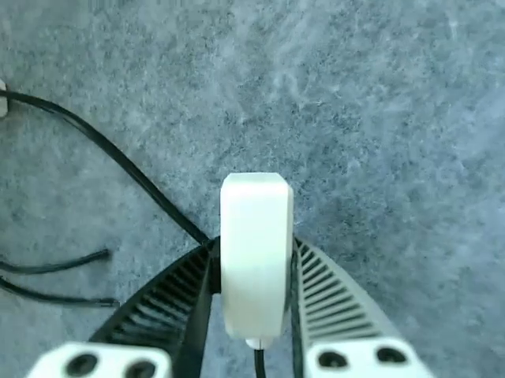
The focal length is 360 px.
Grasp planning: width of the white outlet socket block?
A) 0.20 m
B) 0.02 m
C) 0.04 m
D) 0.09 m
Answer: B
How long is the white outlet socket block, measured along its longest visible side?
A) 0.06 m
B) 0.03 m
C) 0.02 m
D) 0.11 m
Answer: A
